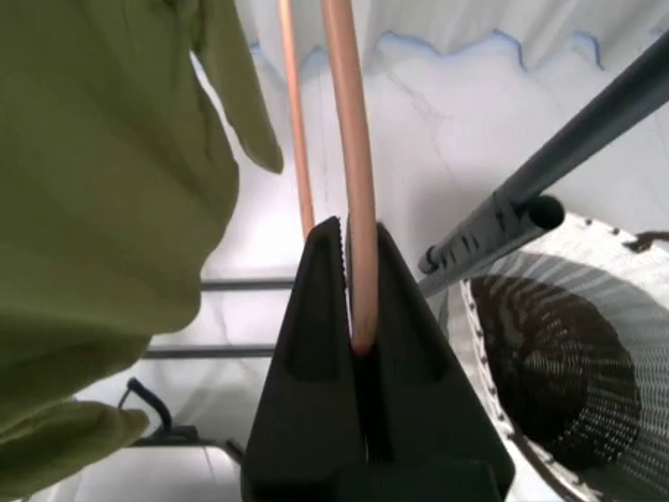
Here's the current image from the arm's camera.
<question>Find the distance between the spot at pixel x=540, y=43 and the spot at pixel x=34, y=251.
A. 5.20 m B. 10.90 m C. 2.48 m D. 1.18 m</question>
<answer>D</answer>
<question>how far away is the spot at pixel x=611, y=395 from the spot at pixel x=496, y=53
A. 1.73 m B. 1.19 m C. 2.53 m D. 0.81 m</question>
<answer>D</answer>
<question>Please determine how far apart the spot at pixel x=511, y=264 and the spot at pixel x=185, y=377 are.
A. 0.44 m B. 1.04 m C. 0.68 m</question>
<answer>C</answer>
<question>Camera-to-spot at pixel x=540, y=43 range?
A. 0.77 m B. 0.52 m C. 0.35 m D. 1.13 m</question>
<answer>D</answer>
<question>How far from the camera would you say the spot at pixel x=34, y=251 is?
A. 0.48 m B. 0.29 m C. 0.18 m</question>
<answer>B</answer>
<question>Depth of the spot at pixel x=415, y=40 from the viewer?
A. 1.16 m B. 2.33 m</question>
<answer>A</answer>
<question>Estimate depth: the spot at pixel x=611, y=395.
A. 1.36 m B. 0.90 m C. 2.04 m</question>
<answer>B</answer>
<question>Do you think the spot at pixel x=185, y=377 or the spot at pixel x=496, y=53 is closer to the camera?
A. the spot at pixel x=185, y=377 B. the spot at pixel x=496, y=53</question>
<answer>A</answer>
